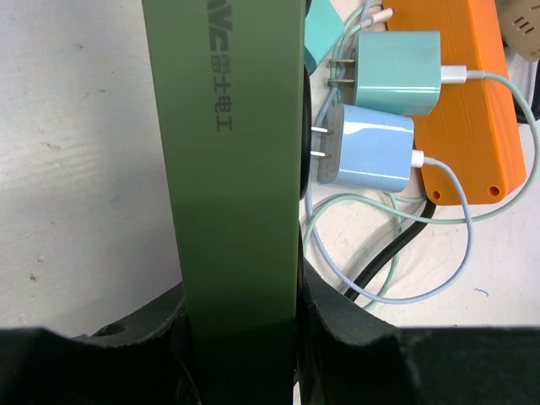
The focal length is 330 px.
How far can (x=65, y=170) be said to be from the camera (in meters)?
0.125

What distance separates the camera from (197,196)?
0.224 feet

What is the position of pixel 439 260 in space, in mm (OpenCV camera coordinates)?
(124, 42, 248)

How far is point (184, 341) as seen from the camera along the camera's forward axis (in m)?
0.078

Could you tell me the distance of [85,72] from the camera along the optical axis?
0.128 meters

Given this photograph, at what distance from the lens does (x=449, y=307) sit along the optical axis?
0.257 m

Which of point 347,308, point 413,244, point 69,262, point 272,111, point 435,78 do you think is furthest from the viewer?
point 413,244

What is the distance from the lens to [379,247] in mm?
215

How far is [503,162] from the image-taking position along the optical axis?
7.53 inches

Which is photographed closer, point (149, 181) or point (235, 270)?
point (235, 270)

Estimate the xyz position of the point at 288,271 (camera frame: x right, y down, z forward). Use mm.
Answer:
(3, 16, 79)

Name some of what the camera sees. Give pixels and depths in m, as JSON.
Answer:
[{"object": "socket", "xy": [224, 169], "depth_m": 0.067}, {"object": "orange strip", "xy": [460, 93], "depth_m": 0.193}]

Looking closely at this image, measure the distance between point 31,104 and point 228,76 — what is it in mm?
101

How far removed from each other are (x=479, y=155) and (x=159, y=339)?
20.6cm

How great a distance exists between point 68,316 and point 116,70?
0.100 m

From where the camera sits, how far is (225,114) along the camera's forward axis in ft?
0.204

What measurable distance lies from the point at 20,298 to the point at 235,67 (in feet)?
0.391

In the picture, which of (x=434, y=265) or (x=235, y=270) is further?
(x=434, y=265)
